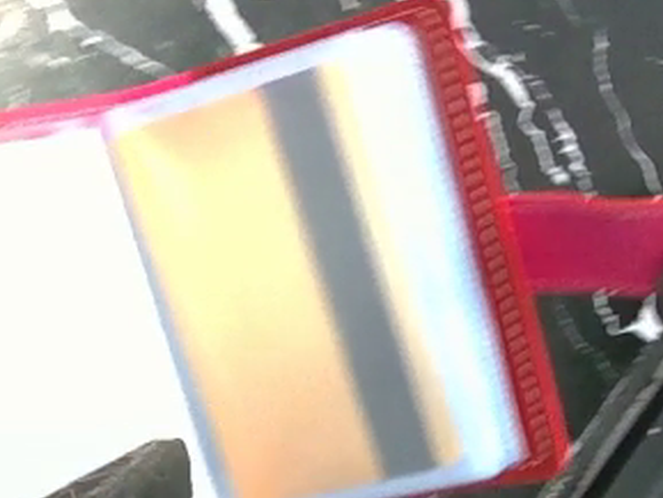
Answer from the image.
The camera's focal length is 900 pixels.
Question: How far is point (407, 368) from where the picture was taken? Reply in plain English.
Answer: The camera is 18 centimeters from point (407, 368).

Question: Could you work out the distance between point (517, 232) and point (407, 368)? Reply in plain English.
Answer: Roughly 4 centimeters in a straight line.

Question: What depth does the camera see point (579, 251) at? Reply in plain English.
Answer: It's about 17 centimeters away.

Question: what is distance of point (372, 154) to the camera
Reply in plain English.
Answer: 18 centimeters, roughly.

